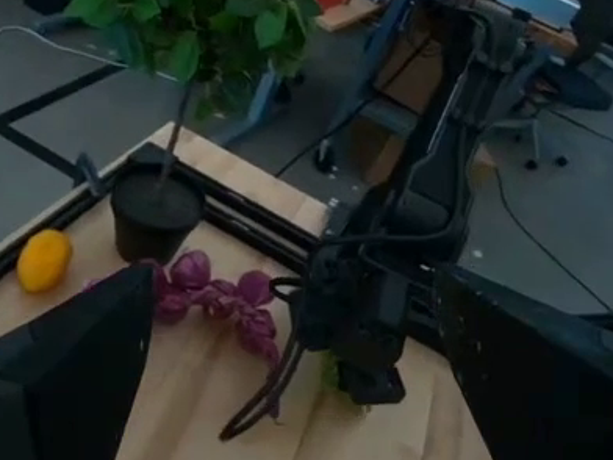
Q: How much does the fruit near 46,254 measure along its longest side? Tell me briefly.
A: Best guess, 7.6cm.
Q: Set the gripper width for the fruit near 46,254: how wide is it? Tell me briefly.
A: Best guess: 5.2cm.
Q: depth of the fruit near 46,254
Tell me briefly.
A: Somewhere near 58.0cm.
